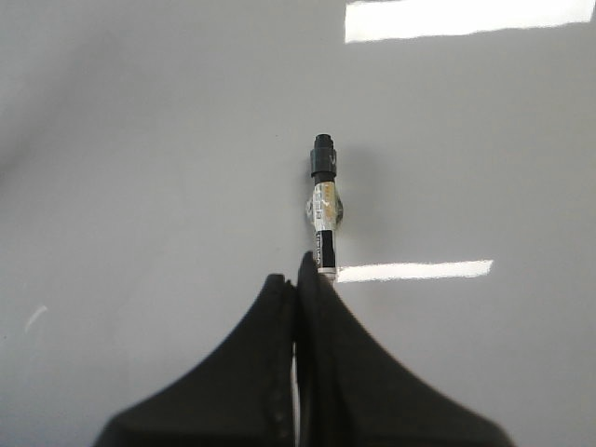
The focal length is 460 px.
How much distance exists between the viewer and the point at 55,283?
1.203 feet

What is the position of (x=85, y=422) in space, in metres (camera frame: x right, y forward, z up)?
(-0.159, 0.343, -0.164)

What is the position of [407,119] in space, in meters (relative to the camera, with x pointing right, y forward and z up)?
(0.094, 0.394, 0.072)

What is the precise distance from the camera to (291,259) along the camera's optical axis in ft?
1.207

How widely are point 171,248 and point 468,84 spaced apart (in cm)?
29.0

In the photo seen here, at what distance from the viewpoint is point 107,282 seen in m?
0.366

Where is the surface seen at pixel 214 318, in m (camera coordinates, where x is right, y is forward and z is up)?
(-0.066, 0.358, -0.090)

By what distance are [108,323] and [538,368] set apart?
32.9 centimetres

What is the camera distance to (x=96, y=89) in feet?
1.333

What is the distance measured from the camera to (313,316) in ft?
0.326

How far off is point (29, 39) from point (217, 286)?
28.7 centimetres

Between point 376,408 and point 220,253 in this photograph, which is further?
point 220,253

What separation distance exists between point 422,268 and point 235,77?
0.229m

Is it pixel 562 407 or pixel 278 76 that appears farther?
pixel 278 76

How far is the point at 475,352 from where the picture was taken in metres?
0.348

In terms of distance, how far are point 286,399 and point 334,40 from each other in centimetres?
38.8

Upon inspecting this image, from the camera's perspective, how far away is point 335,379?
7.3 centimetres

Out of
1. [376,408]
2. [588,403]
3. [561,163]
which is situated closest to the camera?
[376,408]

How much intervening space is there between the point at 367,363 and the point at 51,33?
0.456 metres

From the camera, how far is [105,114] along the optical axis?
0.400m

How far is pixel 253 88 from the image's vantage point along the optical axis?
40.4 cm

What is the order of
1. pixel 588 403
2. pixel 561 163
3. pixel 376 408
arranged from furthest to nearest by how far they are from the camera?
pixel 561 163 > pixel 588 403 > pixel 376 408

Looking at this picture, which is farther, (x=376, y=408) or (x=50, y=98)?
(x=50, y=98)
